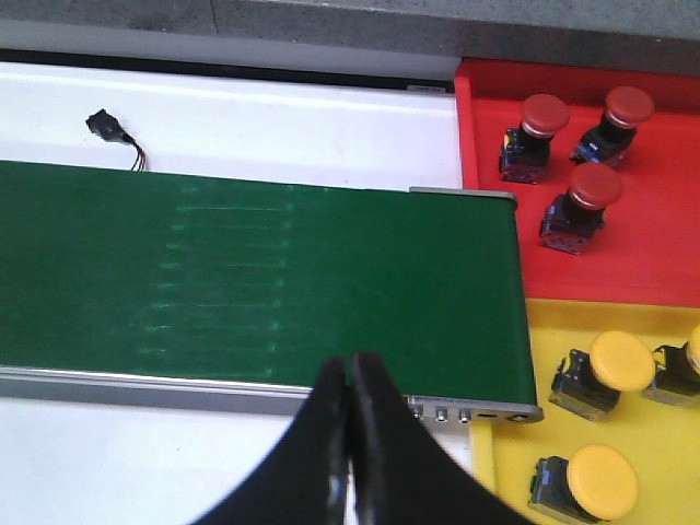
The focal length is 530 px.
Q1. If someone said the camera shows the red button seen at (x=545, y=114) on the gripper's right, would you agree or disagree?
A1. Agree.

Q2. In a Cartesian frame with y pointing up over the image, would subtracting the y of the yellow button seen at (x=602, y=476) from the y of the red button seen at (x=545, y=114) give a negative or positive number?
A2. Positive.

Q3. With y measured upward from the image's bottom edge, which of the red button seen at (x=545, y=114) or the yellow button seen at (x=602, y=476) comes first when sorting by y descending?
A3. The red button.

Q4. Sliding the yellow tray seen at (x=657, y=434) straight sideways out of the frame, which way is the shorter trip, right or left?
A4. Right.

